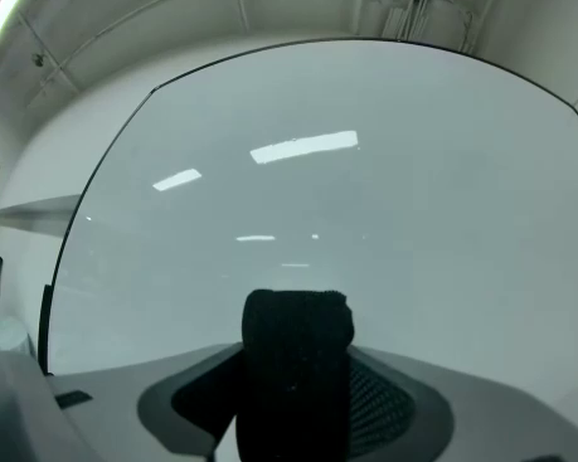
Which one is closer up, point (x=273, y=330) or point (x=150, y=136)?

point (x=273, y=330)

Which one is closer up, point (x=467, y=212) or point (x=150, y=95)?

point (x=467, y=212)

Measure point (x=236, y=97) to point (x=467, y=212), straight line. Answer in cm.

32

